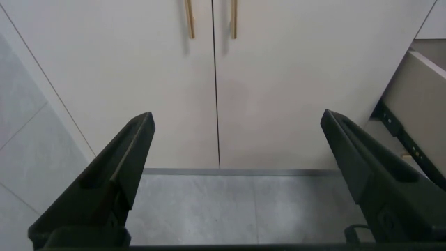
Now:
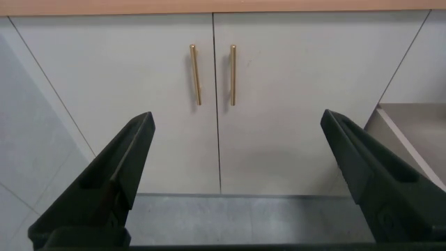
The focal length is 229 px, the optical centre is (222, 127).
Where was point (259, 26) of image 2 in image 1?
out of view
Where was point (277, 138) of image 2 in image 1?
[286, 91]
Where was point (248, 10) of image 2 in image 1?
out of view
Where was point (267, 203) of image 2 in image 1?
[272, 182]
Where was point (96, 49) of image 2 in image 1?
out of view
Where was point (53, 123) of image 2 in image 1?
[14, 67]
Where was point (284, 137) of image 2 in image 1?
[295, 91]
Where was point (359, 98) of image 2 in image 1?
[390, 33]
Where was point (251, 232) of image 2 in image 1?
[254, 212]
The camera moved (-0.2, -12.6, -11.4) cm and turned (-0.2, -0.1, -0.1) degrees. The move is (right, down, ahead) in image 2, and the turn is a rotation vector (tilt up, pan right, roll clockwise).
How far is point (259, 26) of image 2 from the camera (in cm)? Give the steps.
In image 1: out of view, so can't triangulate
Depth: about 47.0 cm
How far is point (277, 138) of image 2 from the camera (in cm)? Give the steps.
In image 1: (286, 91)
Lens distortion: small
With the camera's turn undone = (286, 91) rotated by (0.2, 0.1, 0.1) degrees = (287, 90)
Disparity in y = 90 - 138 = -48 px
Pixels from centre = 90 - 127 = -37 px
Depth = (focal length * move down - pixels from centre * move ahead) / disparity = (229 * (-12.6) - (-37) * (-11.4)) / (-48) = (-2885.4 - 421.8) / (-48) = -3307.2 / (-48) = 68.9 cm
